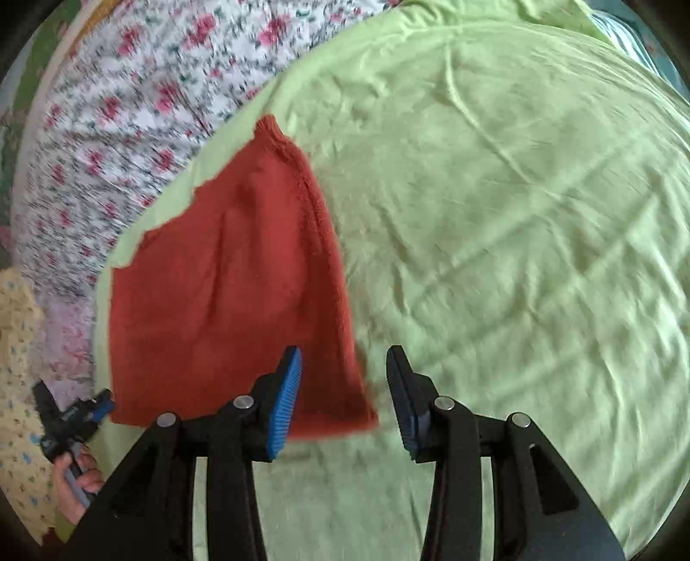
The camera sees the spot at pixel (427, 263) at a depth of 14.0 cm.
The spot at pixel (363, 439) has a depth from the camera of 12.5 cm.
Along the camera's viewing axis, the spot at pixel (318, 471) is 12.9 cm out.
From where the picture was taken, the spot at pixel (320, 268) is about 15.6 cm away.
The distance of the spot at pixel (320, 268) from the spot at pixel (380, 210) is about 5.6 cm.
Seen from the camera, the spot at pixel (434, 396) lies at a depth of 8.0 cm.
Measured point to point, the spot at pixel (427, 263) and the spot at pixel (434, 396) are 7.9 cm apart.
